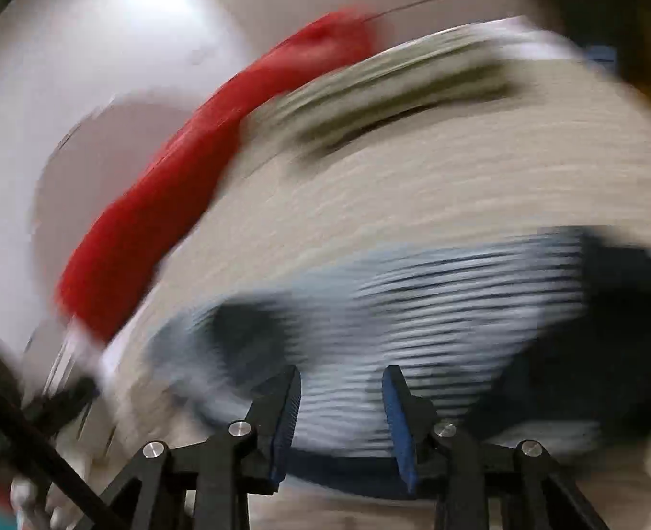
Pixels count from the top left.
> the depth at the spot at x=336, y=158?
44.6 centimetres.
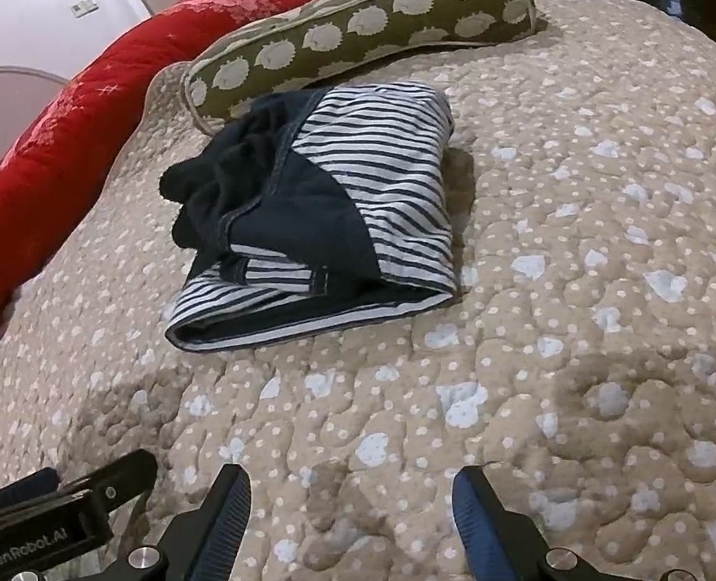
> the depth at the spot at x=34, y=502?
11.4 centimetres.
